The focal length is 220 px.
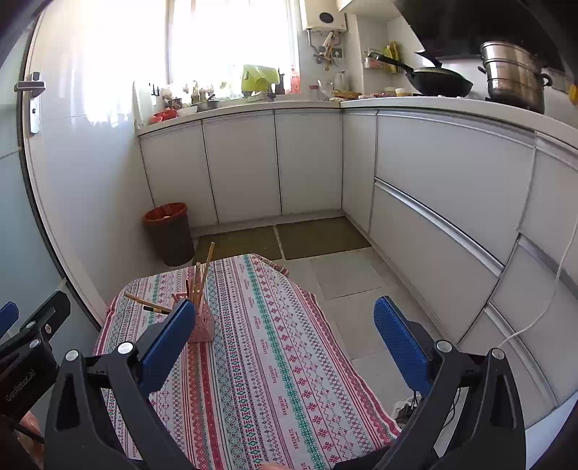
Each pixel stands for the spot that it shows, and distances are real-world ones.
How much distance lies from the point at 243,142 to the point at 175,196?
1.714 ft

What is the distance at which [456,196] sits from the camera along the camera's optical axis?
49.2 cm

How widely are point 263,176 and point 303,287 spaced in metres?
0.69

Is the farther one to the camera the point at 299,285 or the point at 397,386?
the point at 299,285

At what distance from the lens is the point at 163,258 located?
1152mm

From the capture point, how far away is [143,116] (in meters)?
0.98

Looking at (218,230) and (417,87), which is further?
(218,230)

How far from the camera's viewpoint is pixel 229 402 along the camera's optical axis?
323mm

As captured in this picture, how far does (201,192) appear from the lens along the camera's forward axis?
49.15 inches

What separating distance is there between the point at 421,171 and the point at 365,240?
66.2 cm

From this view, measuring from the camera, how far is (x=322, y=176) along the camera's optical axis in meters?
1.32

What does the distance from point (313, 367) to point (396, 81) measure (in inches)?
69.12

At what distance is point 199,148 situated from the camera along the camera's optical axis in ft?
3.66

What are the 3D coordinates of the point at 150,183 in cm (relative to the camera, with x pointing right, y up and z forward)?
(-81.7, 33.5, 115.1)

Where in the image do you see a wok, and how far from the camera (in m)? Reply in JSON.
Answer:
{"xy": [439, 85], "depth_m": 0.564}

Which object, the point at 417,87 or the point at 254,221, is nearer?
the point at 417,87

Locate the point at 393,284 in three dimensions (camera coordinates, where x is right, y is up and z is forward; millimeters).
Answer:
(498, -208, 918)

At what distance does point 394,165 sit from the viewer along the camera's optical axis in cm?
78.8

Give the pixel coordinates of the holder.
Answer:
(201, 322)
